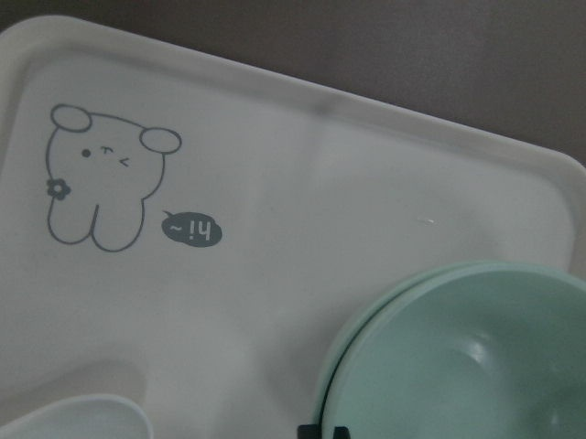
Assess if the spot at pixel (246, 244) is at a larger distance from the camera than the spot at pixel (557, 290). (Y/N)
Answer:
Y
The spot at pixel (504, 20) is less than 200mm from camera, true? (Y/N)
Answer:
N
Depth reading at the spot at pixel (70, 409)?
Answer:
I'd estimate 207mm.
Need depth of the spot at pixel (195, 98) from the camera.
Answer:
Looks like 223mm.
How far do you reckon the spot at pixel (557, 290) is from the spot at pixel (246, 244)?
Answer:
Close to 146mm.
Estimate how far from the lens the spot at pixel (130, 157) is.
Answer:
It's 216mm away.
